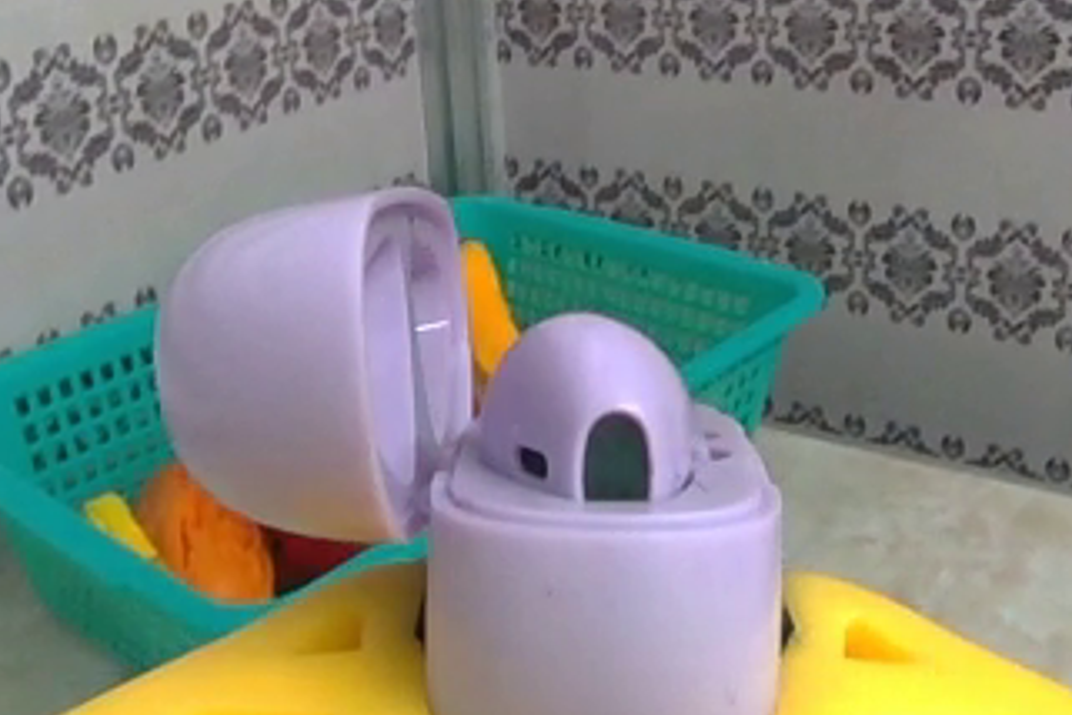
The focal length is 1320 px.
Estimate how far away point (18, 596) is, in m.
0.60
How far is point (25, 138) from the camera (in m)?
0.61
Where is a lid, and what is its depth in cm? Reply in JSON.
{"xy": [315, 355], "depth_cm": 7.3}
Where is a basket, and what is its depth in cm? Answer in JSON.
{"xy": [48, 429], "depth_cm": 60.1}
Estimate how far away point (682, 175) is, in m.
0.80
